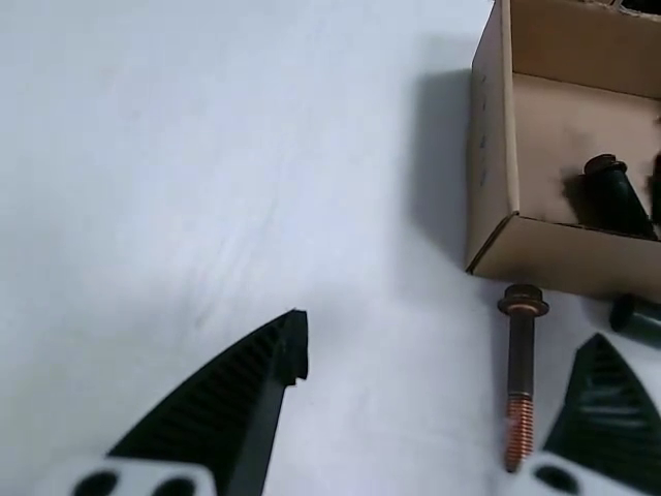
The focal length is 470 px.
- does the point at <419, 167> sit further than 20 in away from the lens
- no
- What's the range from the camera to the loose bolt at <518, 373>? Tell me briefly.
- The camera is 7.3 in from the loose bolt at <518, 373>.
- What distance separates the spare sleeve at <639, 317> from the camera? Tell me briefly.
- 7.7 in from the camera.
